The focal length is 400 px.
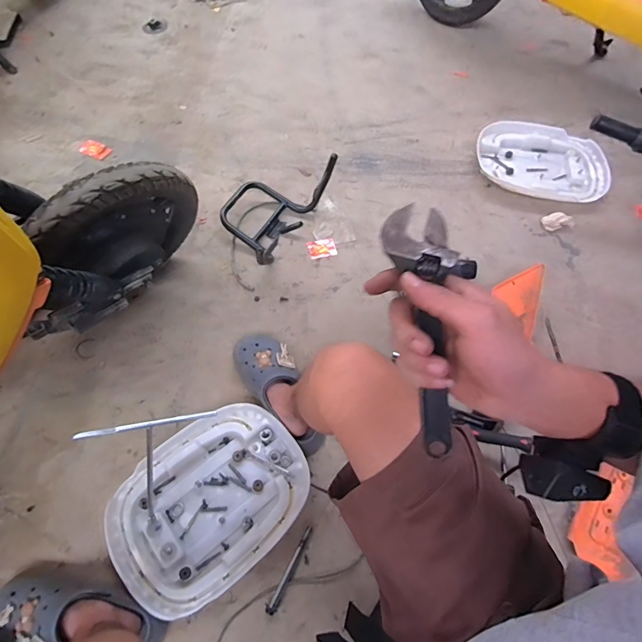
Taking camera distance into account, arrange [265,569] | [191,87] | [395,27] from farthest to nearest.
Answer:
1. [395,27]
2. [191,87]
3. [265,569]

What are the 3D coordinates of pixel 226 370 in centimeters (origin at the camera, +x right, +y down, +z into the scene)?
(-21.1, 10.8, 87.3)

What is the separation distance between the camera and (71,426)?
0.798 meters

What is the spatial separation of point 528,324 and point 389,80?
94.9 centimetres

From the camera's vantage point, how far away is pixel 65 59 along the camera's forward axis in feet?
4.361

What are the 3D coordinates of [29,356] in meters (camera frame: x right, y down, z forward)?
(-0.645, 0.078, 0.859)

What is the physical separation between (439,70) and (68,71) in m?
1.254

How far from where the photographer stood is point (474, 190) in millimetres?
1141

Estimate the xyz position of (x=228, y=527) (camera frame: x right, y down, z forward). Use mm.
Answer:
(-170, 376, 721)

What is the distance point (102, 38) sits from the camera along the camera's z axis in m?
1.397

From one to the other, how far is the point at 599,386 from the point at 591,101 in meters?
1.533

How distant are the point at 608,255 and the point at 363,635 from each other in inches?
41.25

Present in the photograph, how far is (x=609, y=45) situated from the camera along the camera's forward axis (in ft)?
4.868

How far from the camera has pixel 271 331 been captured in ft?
3.015

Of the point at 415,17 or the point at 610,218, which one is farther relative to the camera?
the point at 415,17

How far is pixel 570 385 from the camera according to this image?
278mm

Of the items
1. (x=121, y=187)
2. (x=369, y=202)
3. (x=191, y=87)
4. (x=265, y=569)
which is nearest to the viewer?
(x=121, y=187)

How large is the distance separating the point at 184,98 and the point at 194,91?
4.4cm

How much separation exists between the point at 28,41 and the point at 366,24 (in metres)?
1.210

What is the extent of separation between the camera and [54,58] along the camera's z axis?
4.369 ft

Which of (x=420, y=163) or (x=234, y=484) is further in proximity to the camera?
(x=420, y=163)

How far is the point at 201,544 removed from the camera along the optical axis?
2.339ft
